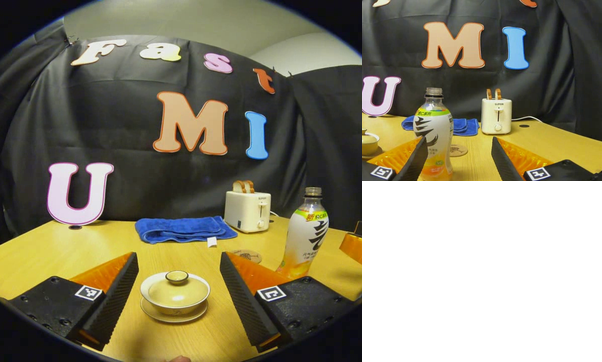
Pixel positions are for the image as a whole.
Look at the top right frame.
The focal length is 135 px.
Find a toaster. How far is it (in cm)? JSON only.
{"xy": [496, 115], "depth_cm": 51.6}
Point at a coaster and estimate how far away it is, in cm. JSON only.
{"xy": [458, 149], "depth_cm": 36.3}
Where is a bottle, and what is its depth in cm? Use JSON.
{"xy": [434, 136], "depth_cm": 16.9}
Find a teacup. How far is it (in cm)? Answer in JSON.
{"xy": [362, 140], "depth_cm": 19.5}
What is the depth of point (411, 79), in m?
0.78
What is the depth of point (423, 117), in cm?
17.6
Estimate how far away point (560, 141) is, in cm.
34.8
